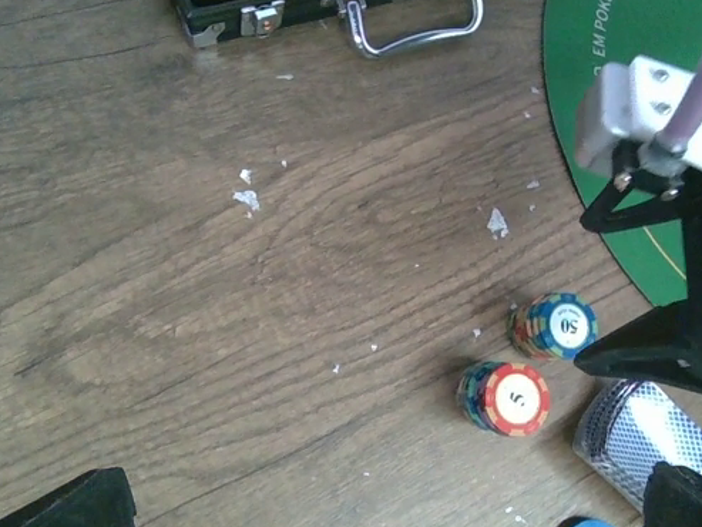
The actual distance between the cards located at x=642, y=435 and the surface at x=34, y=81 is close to 0.412m.
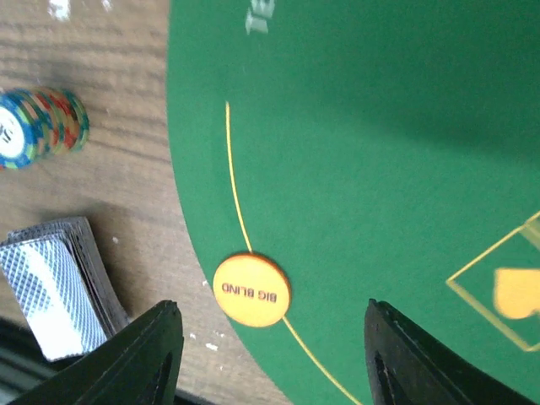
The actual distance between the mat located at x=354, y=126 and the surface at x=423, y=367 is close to 0.115m.
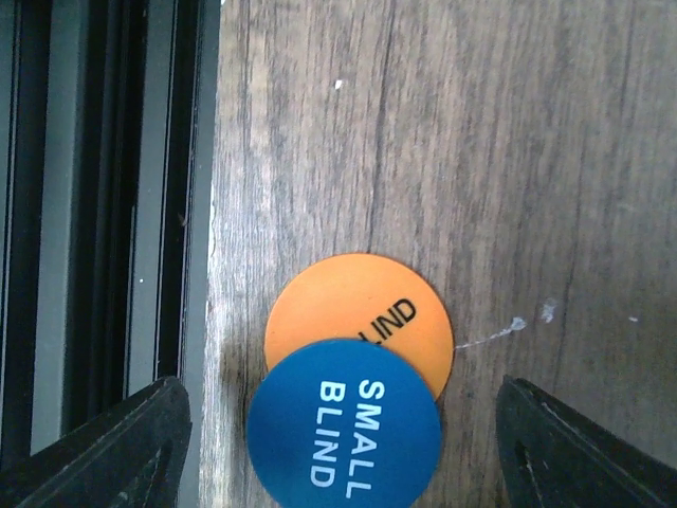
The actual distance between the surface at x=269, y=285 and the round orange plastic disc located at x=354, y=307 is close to 0.024m.
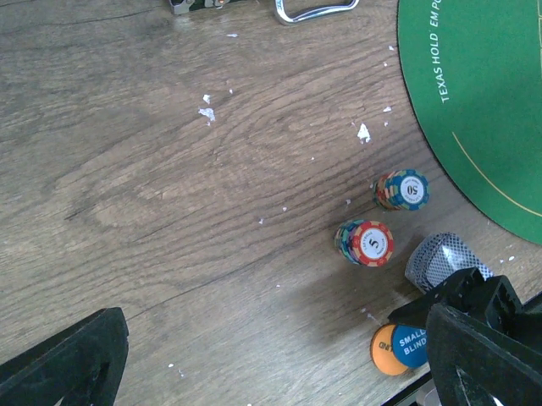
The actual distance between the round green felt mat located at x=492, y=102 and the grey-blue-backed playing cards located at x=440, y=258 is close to 0.219m.
